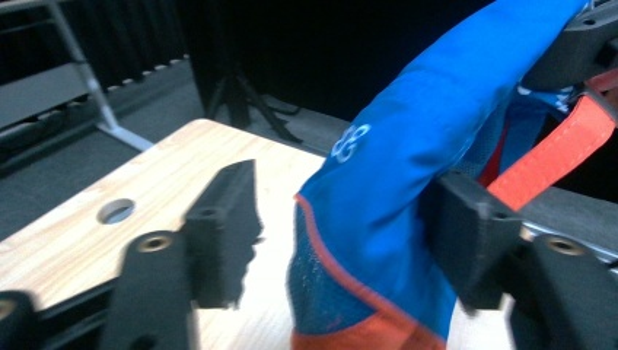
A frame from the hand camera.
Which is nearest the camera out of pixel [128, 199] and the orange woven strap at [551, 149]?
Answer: the orange woven strap at [551, 149]
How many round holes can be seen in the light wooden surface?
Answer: There is one round hole in the wooden surface.
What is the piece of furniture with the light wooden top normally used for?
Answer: Putting things on or working at
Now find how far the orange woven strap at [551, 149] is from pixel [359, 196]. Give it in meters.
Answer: 0.068 meters
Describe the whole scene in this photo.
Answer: A blue fabric item with red-orange trim is stretched upright between dark gripper parts, with a red-orange strap on the right. Below it is a light wooden tabletop with a round hole. The background has a grey floor, black drapes and some stand or table legs.
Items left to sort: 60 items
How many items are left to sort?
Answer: There are 60 items left to sort.
